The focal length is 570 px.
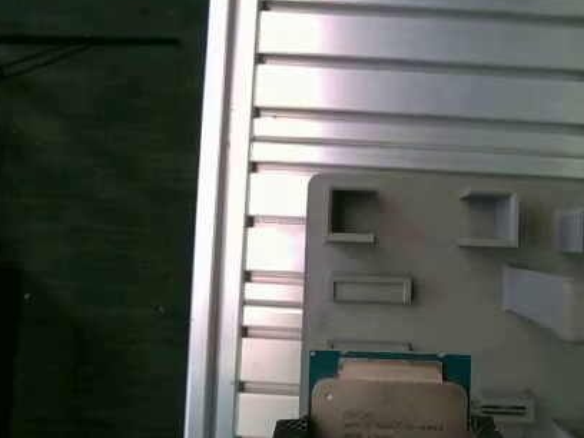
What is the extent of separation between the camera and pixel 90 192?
1305mm

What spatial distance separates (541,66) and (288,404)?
1.007 ft

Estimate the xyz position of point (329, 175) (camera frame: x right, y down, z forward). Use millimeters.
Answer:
(28, -31, 408)

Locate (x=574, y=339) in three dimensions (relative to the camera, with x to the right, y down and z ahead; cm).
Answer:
(13.2, 5.7, 25.2)

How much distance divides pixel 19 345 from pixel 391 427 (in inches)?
52.23

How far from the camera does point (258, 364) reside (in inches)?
16.34

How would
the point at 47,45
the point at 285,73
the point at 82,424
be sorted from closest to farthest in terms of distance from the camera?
the point at 285,73, the point at 47,45, the point at 82,424

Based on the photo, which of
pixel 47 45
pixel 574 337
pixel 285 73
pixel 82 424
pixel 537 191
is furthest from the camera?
pixel 82 424

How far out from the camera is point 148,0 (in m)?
1.317

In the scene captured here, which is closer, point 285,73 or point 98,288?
point 285,73

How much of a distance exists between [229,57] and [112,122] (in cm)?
95.6

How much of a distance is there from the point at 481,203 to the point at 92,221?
1072 millimetres

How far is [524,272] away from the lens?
0.349 meters

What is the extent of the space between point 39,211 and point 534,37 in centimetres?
117.9

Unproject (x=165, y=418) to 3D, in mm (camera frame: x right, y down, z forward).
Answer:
(-272, 433, 1263)

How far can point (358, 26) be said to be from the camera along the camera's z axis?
16.30 inches

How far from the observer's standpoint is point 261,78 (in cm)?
42.1

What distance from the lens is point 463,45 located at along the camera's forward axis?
1.329 feet

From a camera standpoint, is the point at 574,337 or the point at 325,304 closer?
the point at 574,337

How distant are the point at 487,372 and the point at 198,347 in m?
0.208

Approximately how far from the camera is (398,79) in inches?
16.13

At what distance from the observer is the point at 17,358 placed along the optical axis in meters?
1.302
